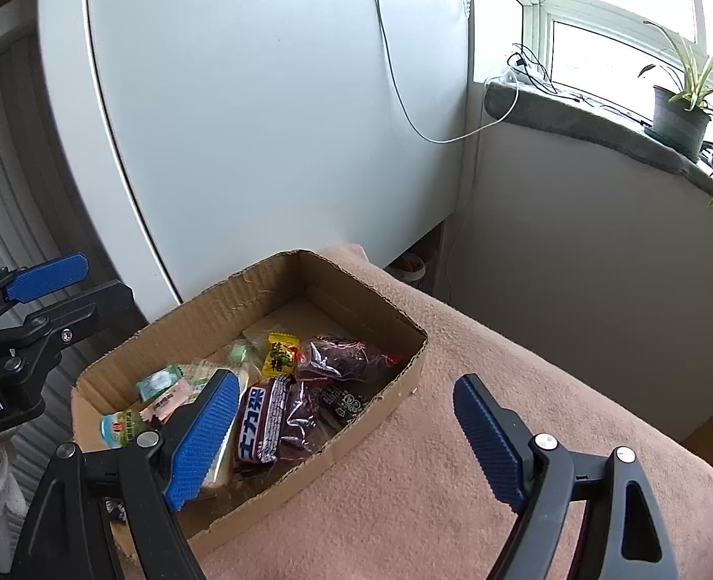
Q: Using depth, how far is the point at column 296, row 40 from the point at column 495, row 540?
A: Close to 458 millimetres.
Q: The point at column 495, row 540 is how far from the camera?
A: It's about 152 millimetres away.
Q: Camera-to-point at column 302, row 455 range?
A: Approximately 182 millimetres.
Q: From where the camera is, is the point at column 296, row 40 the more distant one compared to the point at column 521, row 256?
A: no
